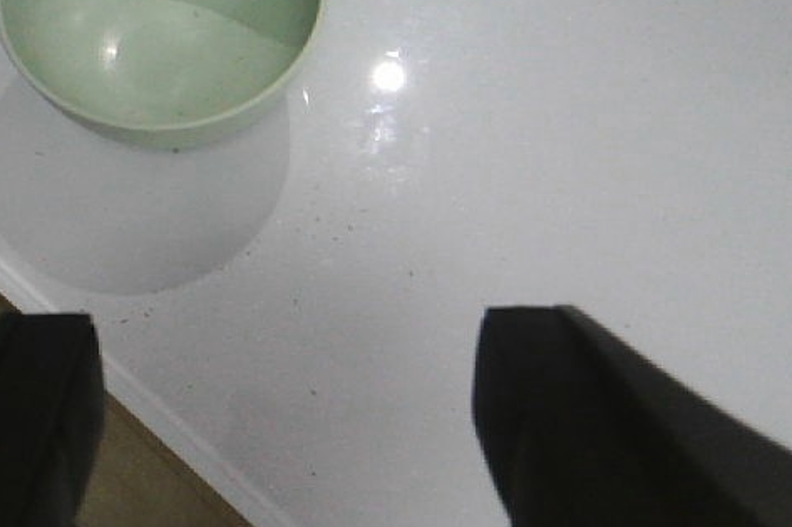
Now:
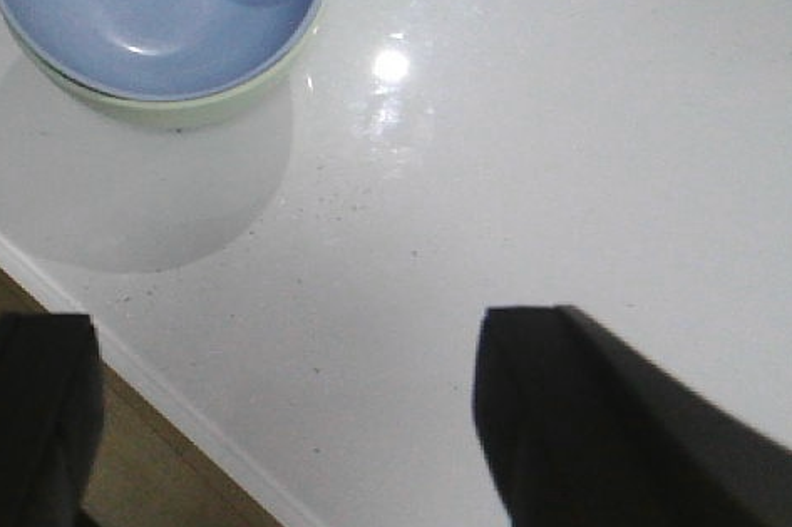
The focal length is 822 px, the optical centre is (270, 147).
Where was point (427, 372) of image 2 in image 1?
[425, 393]
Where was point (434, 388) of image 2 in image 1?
[432, 410]
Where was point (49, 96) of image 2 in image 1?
[45, 115]
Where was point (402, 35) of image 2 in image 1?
[398, 54]
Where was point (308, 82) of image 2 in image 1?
[305, 101]
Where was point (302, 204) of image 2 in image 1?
[298, 224]
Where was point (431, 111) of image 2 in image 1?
[427, 129]
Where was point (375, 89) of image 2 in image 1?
[372, 108]
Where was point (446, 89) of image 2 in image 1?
[442, 107]
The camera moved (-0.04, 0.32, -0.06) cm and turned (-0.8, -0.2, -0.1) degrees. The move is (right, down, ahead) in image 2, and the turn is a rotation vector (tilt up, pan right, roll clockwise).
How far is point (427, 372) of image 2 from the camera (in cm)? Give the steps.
Same point in image 1: (425, 393)
Lens distortion: small
With the camera's turn undone = (425, 393) rotated by (0.8, 0.2, 0.1) degrees = (427, 381)
Shift in y = 381 - 372 = 9 px, too small to triangulate
Estimated depth ≈ 32.2 cm
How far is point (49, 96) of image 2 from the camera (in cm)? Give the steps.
Same point in image 1: (45, 115)
Lens distortion: small
With the camera's turn undone = (45, 115) rotated by (0.8, 0.2, 0.1) degrees = (48, 103)
Shift in y = 103 - 96 = 7 px, too small to triangulate
Estimated depth ≈ 37.2 cm
